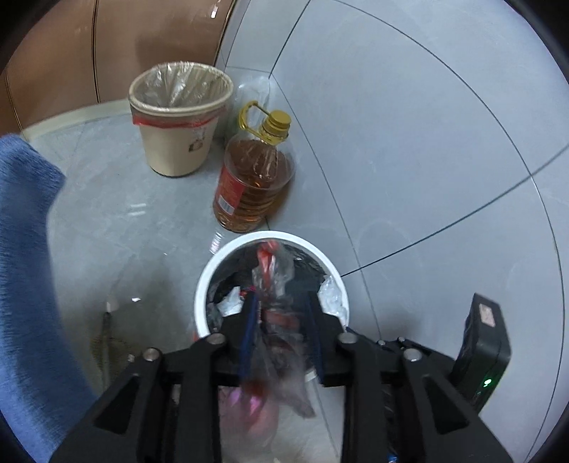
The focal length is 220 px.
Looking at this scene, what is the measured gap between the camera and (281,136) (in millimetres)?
366

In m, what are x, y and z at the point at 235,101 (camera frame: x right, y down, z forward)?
(-0.140, -0.417, 0.550)

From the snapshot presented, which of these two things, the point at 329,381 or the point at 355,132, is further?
the point at 355,132

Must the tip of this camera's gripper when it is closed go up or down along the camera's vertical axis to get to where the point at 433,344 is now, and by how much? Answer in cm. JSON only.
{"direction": "down", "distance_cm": 11.0}

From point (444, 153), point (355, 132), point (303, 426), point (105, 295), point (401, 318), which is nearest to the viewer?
point (444, 153)

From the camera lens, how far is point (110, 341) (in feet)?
1.22

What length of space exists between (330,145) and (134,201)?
545mm

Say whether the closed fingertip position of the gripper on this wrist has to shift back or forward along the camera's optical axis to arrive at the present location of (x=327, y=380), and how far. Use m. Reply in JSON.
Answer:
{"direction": "back", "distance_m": 0.063}

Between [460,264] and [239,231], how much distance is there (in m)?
0.53

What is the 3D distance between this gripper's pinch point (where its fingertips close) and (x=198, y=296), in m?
0.18

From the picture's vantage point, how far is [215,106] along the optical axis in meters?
0.40

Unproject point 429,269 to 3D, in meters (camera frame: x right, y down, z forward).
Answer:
(0.189, 0.037, 0.233)

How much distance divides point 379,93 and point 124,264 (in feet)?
2.16

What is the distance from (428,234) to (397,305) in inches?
4.64

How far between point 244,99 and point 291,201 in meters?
0.34

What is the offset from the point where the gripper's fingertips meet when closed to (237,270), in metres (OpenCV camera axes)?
(-0.085, 0.022, 0.281)

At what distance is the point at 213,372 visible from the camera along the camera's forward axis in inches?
2.52

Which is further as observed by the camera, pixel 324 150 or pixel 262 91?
pixel 262 91

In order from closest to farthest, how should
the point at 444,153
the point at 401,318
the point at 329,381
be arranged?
the point at 329,381, the point at 444,153, the point at 401,318

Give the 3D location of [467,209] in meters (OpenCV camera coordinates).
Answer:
(0.207, -0.035, 0.176)

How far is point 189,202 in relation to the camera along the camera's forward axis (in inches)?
23.41

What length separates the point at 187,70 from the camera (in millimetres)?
445

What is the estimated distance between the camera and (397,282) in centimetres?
28.1

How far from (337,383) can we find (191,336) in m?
0.50

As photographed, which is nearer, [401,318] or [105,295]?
[401,318]

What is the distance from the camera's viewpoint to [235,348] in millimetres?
76

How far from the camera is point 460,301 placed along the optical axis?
19.2 cm
